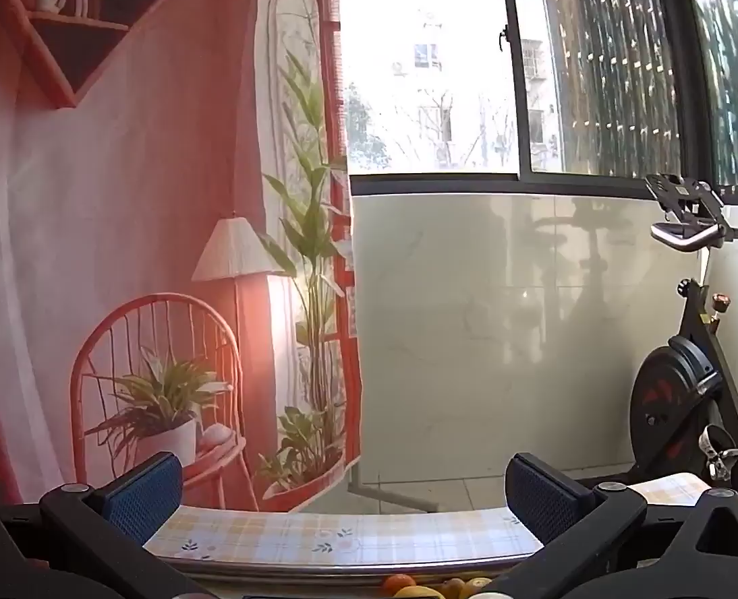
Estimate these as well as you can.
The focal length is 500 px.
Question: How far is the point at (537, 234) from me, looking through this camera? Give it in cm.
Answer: ~158.4 centimeters.

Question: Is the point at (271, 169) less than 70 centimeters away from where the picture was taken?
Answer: No.

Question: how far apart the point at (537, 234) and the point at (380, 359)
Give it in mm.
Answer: ~656 millimeters.

